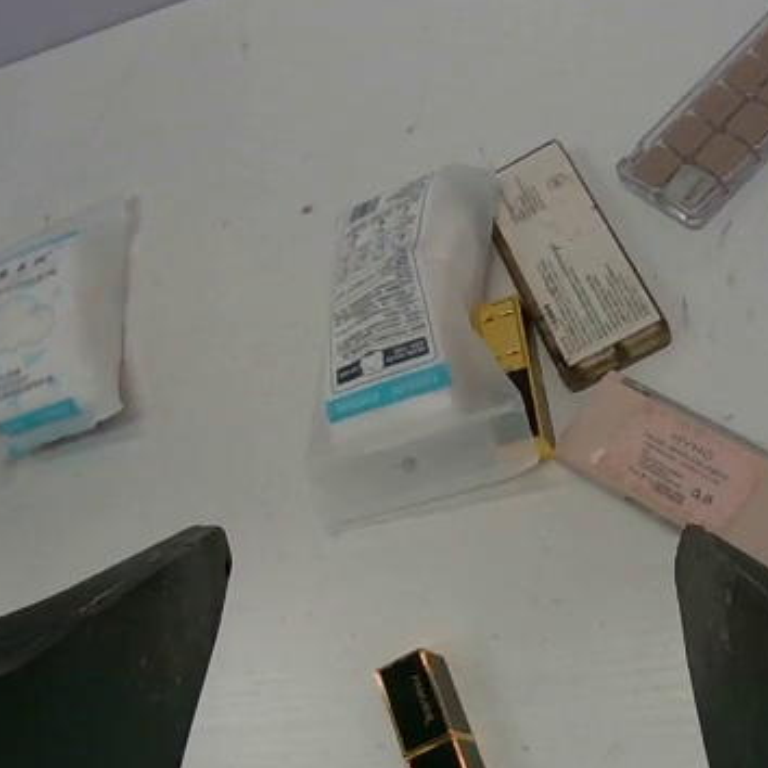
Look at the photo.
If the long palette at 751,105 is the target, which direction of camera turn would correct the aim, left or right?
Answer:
right
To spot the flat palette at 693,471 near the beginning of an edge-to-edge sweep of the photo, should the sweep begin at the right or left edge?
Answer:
right
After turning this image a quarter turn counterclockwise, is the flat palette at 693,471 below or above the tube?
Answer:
above
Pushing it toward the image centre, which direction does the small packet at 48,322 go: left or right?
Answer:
right
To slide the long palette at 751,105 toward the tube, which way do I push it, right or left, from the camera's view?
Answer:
left
